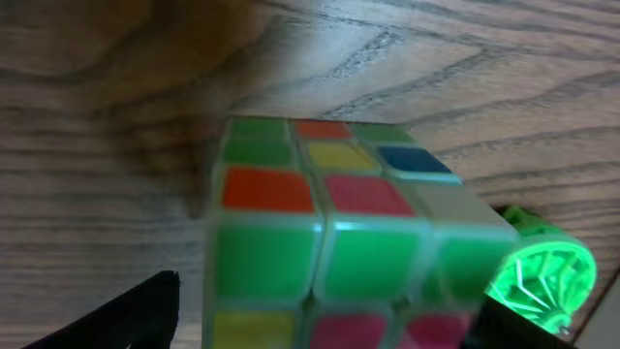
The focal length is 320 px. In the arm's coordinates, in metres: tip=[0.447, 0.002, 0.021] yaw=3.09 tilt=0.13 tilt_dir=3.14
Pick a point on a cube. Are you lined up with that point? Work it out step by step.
Cube: pixel (338, 242)
Where the gripper would land: (299, 229)
Error right in the picture ≈ 0.001 m
Error up in the picture ≈ 0.038 m, ignoring height (the point only appears below the landing spot because of the viewpoint)
Picture right, in the arm's axes = (cos(yaw), sin(yaw)) = (cos(3.09), sin(3.09)) = (-0.999, 0.052)
Picture up, in the arm's axes = (-sin(yaw), cos(yaw)) = (-0.052, -0.999)
Move = error right × picture right + error up × picture up = 0.001 × (-0.999, 0.052) + 0.038 × (-0.052, -0.999) = (-0.003, -0.038) m
New position = tip + move = (0.447, 0.002) + (-0.003, -0.038) = (0.444, -0.036) m
Length of the move = √((-0.003)² + (-0.038)²) = 0.038 m
Lined up (within 0.02 m)? 0.038 ≥ 0.02, so no
